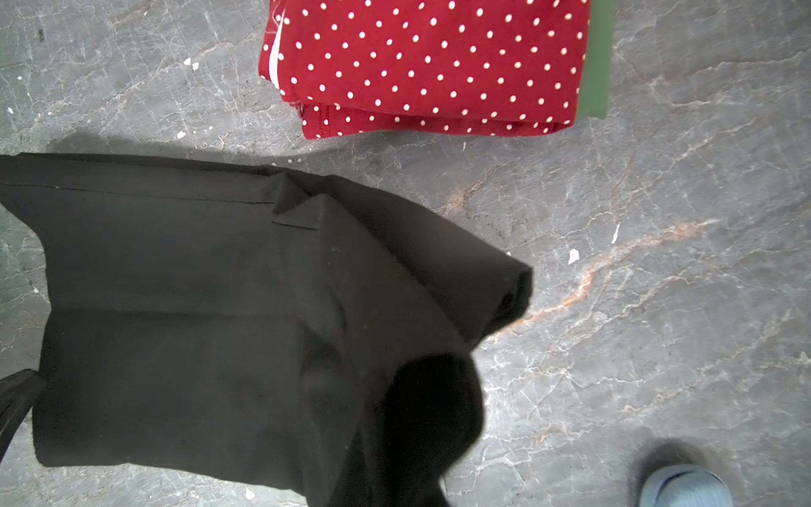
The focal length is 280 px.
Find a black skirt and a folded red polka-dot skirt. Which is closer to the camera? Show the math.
Black skirt: pixel (175, 307), depth ≈ 23.9 cm
Folded red polka-dot skirt: pixel (439, 66), depth ≈ 16.5 cm
Depths: 16.5 < 23.9
Closer to the camera: folded red polka-dot skirt
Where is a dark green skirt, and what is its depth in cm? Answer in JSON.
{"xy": [597, 66], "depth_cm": 20.4}
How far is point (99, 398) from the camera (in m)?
0.24
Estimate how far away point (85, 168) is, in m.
0.23
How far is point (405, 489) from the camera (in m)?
0.06
